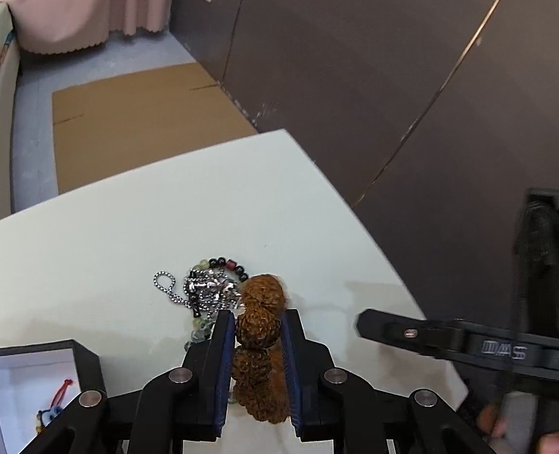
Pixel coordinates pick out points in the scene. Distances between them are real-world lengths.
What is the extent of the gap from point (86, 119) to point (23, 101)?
0.39m

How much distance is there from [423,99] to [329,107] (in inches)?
10.71

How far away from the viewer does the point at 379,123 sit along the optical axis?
2.040 feet

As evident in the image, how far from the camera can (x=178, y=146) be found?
886 millimetres

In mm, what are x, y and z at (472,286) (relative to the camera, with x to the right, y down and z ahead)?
(419, 121, 539)

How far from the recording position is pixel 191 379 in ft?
0.24

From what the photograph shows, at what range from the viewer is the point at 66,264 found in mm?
195

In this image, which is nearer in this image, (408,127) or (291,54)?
(408,127)

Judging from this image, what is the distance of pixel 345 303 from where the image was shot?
0.25 metres

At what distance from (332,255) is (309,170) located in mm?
102

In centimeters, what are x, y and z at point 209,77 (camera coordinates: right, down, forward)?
(-28.7, -64.9, 114.8)

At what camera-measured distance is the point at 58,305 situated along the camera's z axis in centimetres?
17.7

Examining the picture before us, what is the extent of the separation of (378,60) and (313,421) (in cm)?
67.3

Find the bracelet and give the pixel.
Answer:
(259, 326)

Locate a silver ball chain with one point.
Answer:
[168,287]

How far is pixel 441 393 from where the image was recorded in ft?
0.73

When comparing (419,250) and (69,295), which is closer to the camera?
(69,295)

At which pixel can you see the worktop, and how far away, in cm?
(83,253), 20.5 cm

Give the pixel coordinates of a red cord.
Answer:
(56,401)

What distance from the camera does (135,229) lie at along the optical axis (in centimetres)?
23.1

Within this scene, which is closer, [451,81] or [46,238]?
[46,238]
